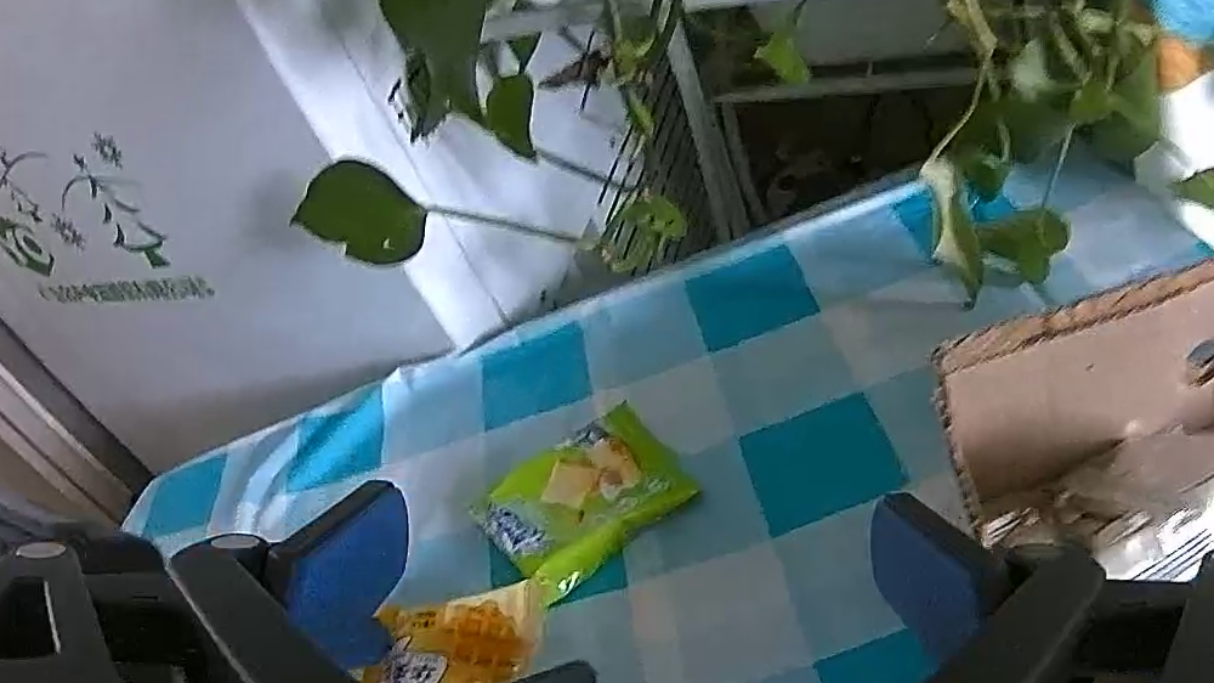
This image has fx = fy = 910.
**Tell me if the green snack packet at <562, 513> would slide into a 17 cm opening without touching the sides.**
Yes.

**What's the distance from my viewpoint to the green snack packet at <562, 513> in cm? Number only.**
34.2

**Q: distance between the yellow packet at <475, 644> and the green snack packet at <562, 513> in cm? Number only.**
6.3

**Can you tell how far the yellow packet at <475, 644> is from the camera in cm? Number only.**
30.4

